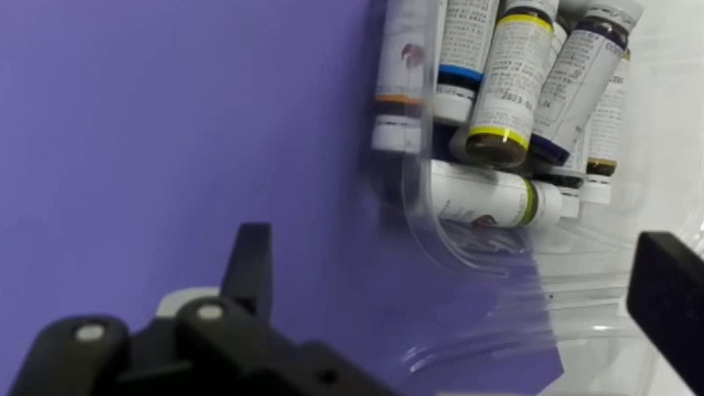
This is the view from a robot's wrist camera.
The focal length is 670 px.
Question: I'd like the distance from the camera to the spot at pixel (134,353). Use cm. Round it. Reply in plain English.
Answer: The distance between the lens and the spot at pixel (134,353) is 11 centimeters.

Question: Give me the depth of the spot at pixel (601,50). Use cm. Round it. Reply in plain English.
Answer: The spot at pixel (601,50) lies at roughly 29 centimeters from the camera.

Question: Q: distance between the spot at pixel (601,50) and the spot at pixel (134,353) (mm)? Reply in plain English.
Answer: The spot at pixel (601,50) and the spot at pixel (134,353) sit about 244 millimeters from each other.

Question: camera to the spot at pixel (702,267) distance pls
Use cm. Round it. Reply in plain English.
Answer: From the viewpoint of this photo, the spot at pixel (702,267) is 14 centimeters away.

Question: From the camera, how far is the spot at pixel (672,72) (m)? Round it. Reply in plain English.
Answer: The spot at pixel (672,72) has a depth from the camera of 0.39 meters.

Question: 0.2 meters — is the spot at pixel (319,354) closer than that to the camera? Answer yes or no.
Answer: Yes.

